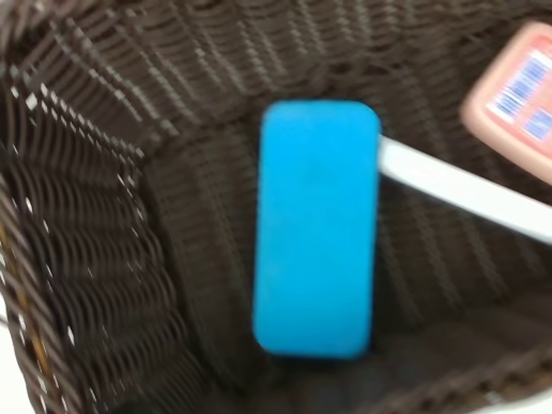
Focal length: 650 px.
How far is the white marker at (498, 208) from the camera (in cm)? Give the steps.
Real span ~ 1.6 cm
Edge pixels: (493, 221), (507, 189)
Span in pixels = sqrt((507 - 493)**2 + (221 - 189)**2) = 35 px
Distance = focal length * real span / span in pixels = 650 * 1.6 / 35 = 29.7 cm
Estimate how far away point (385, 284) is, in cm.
31.1
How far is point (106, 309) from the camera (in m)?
0.259
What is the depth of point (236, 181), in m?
0.317
